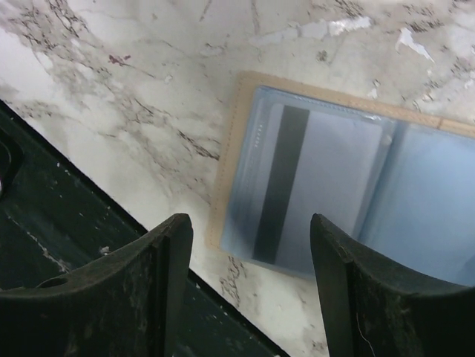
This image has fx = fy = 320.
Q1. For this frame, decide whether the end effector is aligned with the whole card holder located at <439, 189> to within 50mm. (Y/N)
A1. N

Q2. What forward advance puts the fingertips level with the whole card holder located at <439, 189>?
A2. Roughly 1.7cm ahead of the tips.

